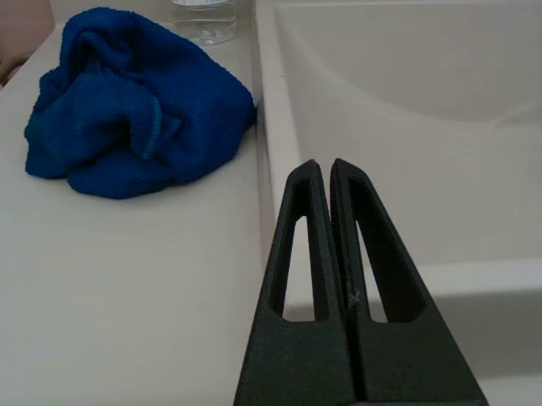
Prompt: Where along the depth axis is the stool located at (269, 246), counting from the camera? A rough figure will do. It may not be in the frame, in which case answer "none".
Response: none

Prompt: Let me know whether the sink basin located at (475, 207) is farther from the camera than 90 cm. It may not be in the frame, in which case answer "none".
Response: nope

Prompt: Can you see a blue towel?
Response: yep

